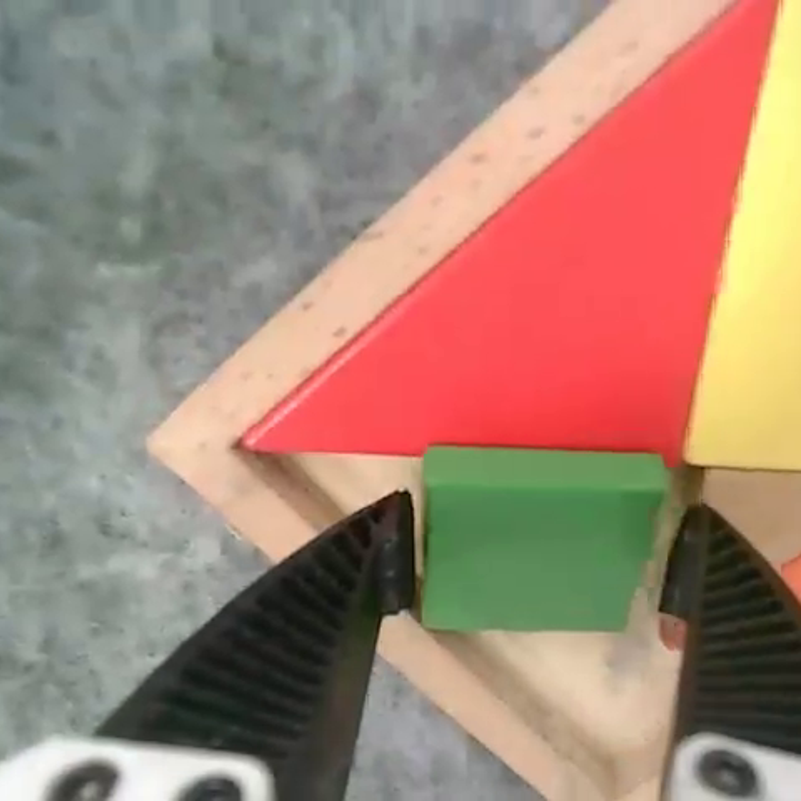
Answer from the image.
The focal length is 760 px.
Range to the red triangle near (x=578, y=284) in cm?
Maybe 10.8 cm.
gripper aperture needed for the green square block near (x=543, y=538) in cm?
Looks like 3.6 cm.
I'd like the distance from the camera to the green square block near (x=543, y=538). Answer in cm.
The green square block near (x=543, y=538) sits about 11.8 cm away.
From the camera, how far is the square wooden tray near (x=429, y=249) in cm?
Roughly 10.8 cm from the viewpoint.
